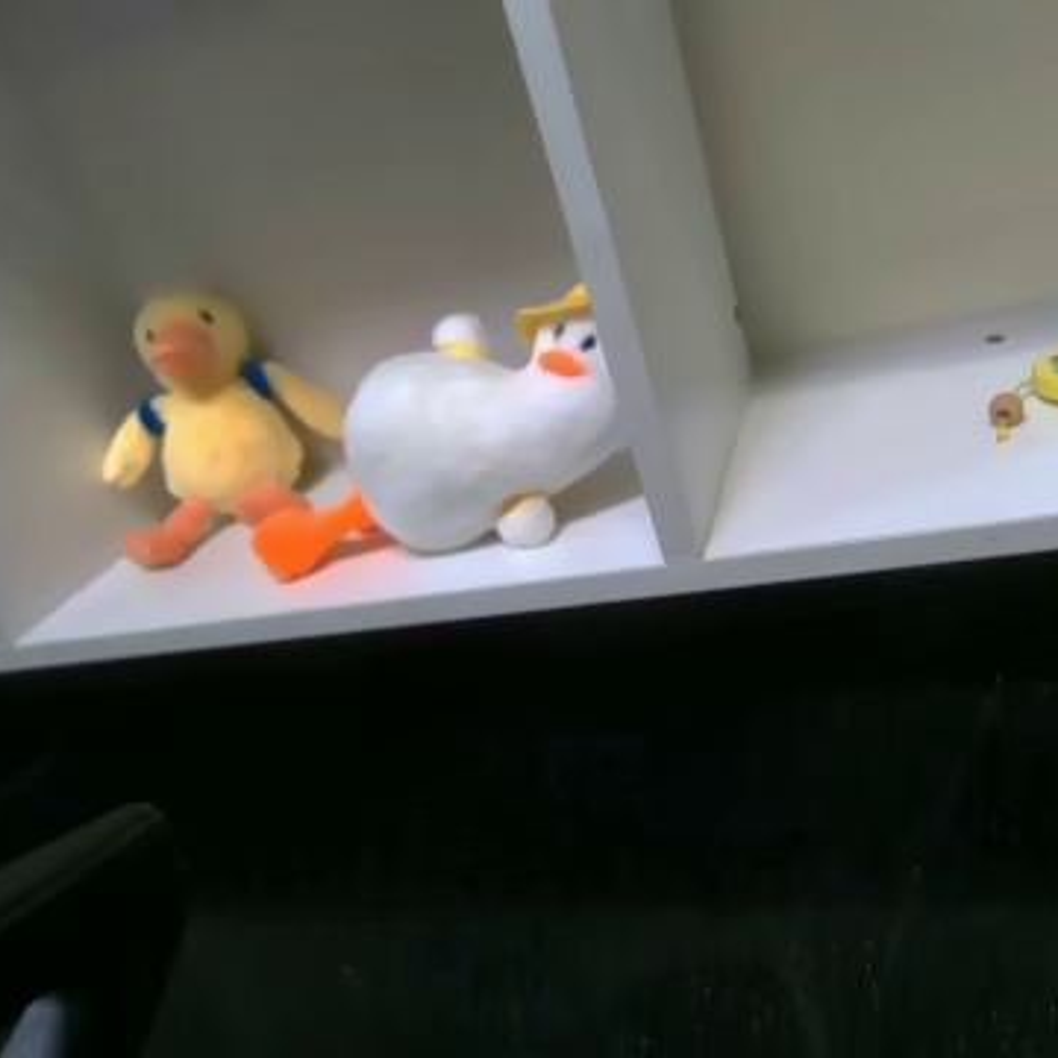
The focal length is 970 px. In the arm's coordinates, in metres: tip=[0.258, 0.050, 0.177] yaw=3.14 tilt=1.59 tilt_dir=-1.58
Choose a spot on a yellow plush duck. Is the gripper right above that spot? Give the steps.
Yellow plush duck: at (236, 451)
Where the gripper would land: below the image
Gap right in the image ≈ -0.217 m
Gap up in the image ≈ 0.348 m
Image right, in the arm's axes = (cos(yaw), sin(yaw)) = (cos(3.14), sin(3.14)) = (-1.000, 0.002)
Image up, in the arm's axes = (-sin(yaw), cos(yaw)) = (-0.002, -1.000)
Move = gap right × image right + gap up × image up = -0.217 × (-1.000, 0.002) + 0.348 × (-0.002, -1.000) = (0.216, -0.348) m
New position = tip + move = (0.258, 0.050) + (0.216, -0.348) = (0.474, -0.298) m
Length of the move = √(0.216² + (-0.348)²) = 0.410 m
Lined up (within 0.02 m)? 0.410 ≥ 0.02, so no
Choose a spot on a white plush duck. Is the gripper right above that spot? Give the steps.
White plush duck: at (477, 436)
Where the gripper would land: below the image
Gap right in the image ≈ -0.074 m
Gap up in the image ≈ 0.250 m
Image right, in the arm's axes = (cos(yaw), sin(yaw)) = (cos(3.14), sin(3.14)) = (-1.000, 0.002)
Image up, in the arm's axes = (-sin(yaw), cos(yaw)) = (-0.002, -1.000)
Move = gap right × image right + gap up × image up = -0.074 × (-1.000, 0.002) + 0.250 × (-0.002, -1.000) = (0.073, -0.250) m
New position = tip + move = (0.258, 0.050) + (0.073, -0.250) = (0.331, -0.200) m
Length of the move = √(0.073² + (-0.250)²) = 0.260 m
Lined up (within 0.02 m)? 0.260 ≥ 0.02, so no
